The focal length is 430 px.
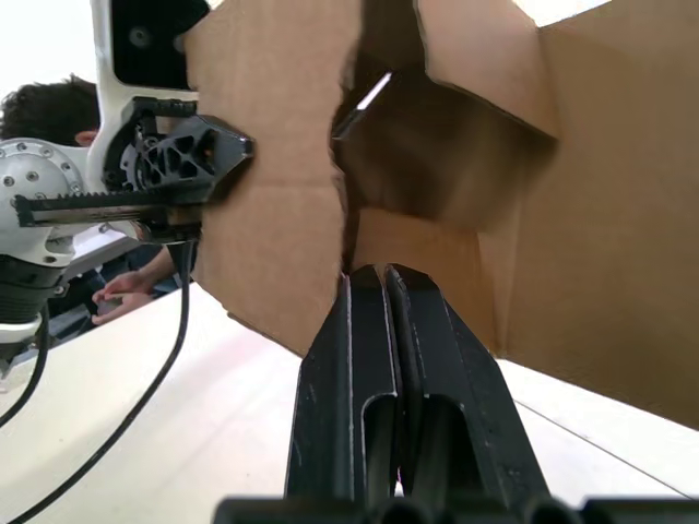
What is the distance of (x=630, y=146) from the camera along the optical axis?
0.308ft

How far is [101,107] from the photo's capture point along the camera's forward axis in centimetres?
17.2

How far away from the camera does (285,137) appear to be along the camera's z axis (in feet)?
0.337

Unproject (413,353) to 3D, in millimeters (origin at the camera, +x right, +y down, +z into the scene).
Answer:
(10, 14, 65)

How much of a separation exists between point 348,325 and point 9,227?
233 mm

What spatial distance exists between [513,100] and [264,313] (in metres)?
0.084

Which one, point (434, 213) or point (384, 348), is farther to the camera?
point (434, 213)

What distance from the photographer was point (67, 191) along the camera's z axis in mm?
227

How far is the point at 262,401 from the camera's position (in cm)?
36.4

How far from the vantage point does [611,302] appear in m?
0.097

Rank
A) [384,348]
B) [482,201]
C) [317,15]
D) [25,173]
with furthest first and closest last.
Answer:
1. [25,173]
2. [482,201]
3. [317,15]
4. [384,348]

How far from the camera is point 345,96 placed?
87mm

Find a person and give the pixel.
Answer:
(49,115)

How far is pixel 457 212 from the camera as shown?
0.131 meters

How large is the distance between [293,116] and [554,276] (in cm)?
7.7

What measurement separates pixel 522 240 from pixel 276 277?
0.224 feet

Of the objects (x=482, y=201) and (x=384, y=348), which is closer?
(x=384, y=348)

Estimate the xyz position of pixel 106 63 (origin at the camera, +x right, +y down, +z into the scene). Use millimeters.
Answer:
(-95, -77, 164)
